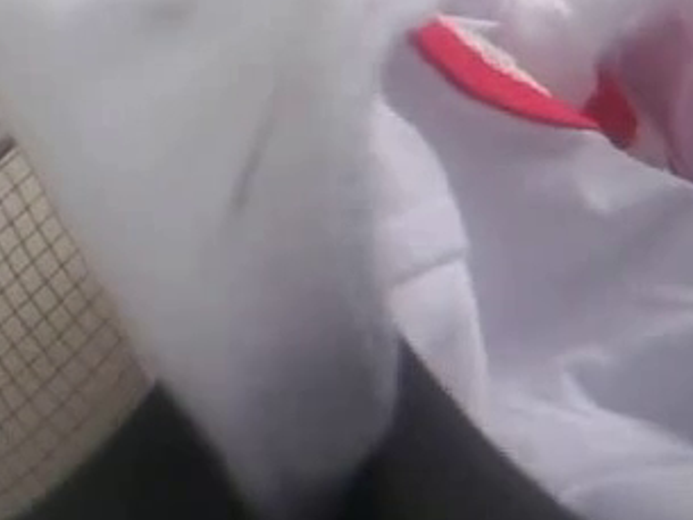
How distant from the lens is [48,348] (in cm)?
30.0

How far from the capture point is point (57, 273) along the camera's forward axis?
0.317 metres

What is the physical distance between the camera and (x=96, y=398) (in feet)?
0.955

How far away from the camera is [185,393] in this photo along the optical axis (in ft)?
0.344

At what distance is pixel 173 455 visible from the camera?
0.309 ft

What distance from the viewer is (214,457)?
0.097m

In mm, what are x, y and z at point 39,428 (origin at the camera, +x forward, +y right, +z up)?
(285, -77, -42)

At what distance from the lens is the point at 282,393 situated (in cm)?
10.3

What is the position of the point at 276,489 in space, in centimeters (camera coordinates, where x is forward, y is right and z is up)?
(9.9, -0.6, -1.9)

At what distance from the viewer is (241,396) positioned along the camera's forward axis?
0.103 m

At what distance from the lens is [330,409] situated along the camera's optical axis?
0.337 feet
